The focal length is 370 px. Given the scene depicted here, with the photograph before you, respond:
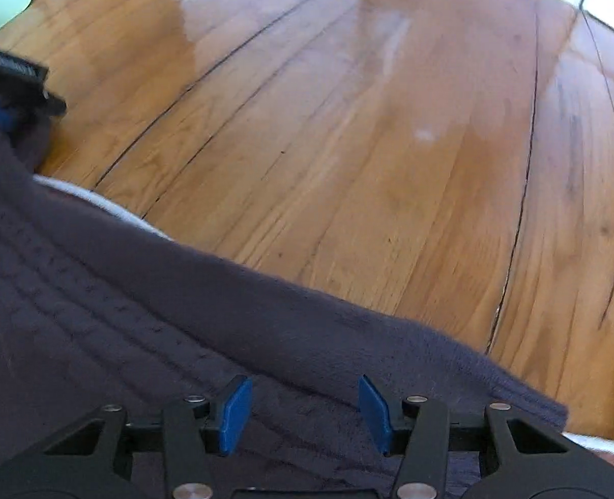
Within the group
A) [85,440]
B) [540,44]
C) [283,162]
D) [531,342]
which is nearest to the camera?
[85,440]

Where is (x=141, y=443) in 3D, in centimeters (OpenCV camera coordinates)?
(-4.2, 4.8, 8.0)

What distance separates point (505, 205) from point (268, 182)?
205 millimetres

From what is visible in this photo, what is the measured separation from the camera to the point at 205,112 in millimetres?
350

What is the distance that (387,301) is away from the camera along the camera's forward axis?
25.5 cm

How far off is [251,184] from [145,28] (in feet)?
1.257

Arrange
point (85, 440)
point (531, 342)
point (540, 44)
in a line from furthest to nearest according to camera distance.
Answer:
1. point (540, 44)
2. point (531, 342)
3. point (85, 440)

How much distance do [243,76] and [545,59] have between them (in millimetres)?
457

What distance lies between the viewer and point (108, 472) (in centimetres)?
5.4

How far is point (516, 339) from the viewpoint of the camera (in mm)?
241

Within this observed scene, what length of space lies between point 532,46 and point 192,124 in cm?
53.3

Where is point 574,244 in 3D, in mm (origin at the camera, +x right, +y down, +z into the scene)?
(244, -14, 285)

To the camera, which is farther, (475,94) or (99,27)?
(99,27)

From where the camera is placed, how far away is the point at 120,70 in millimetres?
408

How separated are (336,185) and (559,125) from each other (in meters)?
0.305

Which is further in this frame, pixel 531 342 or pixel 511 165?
pixel 511 165

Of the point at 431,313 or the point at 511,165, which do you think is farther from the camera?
the point at 511,165

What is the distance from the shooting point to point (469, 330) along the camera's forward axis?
24.3cm

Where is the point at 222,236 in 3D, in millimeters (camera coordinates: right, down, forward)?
(-64, -10, 282)

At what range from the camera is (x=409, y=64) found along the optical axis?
0.400m

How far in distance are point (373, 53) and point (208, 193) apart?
0.886ft

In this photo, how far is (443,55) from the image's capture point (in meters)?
0.418

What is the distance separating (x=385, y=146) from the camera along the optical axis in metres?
0.327
